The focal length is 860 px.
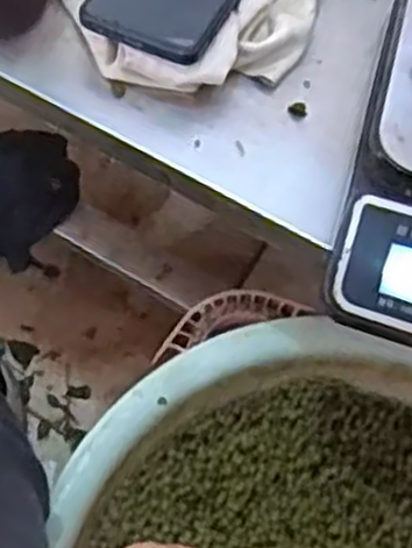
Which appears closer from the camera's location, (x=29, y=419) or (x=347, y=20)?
(x=347, y=20)

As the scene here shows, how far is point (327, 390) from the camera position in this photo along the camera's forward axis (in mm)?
588

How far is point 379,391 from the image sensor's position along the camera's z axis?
58.1 cm

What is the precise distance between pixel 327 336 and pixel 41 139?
32.5 centimetres

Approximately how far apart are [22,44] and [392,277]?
26.4 centimetres

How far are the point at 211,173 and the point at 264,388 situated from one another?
0.566ft

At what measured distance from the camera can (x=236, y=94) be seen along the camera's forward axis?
1.664ft

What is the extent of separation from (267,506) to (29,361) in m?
0.395

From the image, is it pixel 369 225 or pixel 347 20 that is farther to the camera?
pixel 347 20

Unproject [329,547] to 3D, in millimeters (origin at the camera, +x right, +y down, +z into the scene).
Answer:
(74, 164, 564)

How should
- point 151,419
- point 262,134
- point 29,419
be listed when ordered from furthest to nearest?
point 29,419 > point 151,419 > point 262,134

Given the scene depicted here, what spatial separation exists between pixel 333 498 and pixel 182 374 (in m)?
0.124

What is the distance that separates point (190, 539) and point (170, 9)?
321 millimetres

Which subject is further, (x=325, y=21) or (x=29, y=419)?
(x=29, y=419)

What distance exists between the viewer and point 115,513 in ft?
1.803

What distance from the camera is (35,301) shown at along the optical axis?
908 millimetres

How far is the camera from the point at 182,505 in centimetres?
55.9

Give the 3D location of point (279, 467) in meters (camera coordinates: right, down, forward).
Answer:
(0.046, 0.120, 0.575)

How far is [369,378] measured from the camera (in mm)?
578

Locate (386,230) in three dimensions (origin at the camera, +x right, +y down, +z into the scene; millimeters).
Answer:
(90, -23, 439)

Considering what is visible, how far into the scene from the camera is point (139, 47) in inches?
18.84

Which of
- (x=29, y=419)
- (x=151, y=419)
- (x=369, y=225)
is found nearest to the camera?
(x=369, y=225)

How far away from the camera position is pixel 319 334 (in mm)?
560
